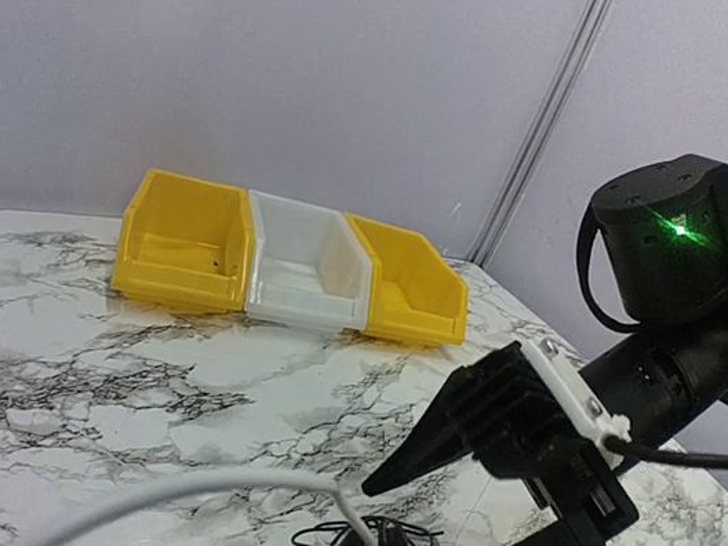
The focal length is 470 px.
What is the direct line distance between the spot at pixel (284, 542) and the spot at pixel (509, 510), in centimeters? 18.7
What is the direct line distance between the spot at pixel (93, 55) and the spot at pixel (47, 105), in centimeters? 7.8
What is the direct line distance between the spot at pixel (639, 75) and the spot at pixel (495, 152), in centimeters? 30.8
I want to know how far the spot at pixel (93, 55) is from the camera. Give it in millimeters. 435
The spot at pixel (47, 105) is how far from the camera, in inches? 17.1
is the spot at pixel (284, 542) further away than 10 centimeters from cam Yes.
